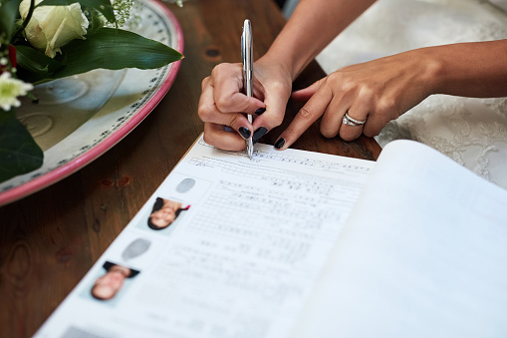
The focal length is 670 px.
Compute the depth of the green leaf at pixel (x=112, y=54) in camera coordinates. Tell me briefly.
About 62.7 cm.
